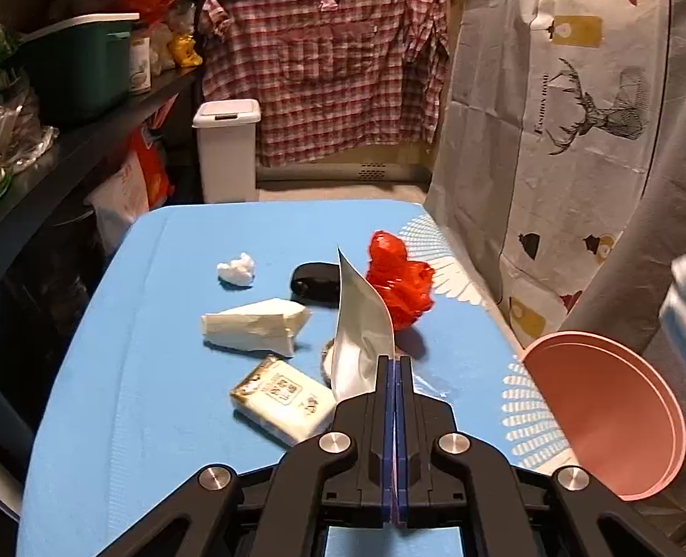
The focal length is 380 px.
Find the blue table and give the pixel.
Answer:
(146, 395)

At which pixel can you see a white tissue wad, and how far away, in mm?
[238,271], 414 mm

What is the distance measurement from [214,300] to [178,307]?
0.042 meters

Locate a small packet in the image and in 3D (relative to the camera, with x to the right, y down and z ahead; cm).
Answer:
(283, 404), at (-4.7, 9.5, 27.6)

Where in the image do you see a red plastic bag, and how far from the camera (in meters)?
(398, 280), 0.330 meters

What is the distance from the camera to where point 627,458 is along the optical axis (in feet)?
1.228

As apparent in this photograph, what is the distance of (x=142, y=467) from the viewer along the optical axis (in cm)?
24.1

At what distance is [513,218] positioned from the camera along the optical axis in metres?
0.774

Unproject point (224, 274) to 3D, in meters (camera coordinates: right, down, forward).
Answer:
(-0.135, -0.004, 0.420)

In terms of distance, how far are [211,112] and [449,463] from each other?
1095 millimetres

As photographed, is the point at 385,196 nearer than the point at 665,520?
No

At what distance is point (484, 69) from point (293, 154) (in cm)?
67.7

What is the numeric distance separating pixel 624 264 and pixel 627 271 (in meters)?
0.011

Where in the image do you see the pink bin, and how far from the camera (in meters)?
[607, 414], 0.437 meters

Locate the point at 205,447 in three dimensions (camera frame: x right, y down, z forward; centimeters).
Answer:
(-11.2, 13.1, 26.7)

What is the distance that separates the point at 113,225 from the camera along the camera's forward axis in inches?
23.51

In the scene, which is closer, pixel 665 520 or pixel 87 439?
pixel 87 439

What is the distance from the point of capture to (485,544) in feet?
0.158

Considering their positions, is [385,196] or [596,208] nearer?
[596,208]

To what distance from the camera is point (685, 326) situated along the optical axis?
0.137 meters

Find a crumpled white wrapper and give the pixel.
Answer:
(255, 327)

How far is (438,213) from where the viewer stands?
3.952ft

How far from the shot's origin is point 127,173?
2.109ft
